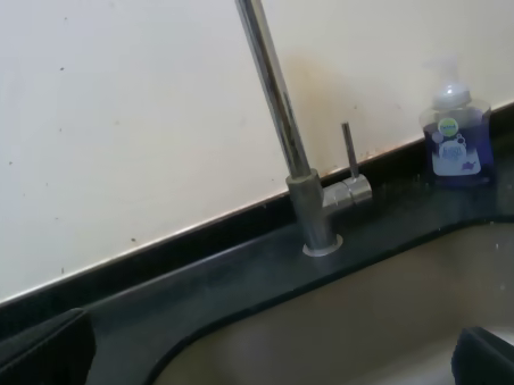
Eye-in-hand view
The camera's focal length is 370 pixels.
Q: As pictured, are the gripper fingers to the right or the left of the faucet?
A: Left
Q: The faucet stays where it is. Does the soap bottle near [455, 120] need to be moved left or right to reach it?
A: Left
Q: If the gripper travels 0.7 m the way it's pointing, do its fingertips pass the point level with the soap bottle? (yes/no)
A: Yes
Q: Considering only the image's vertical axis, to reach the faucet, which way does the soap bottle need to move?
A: Down
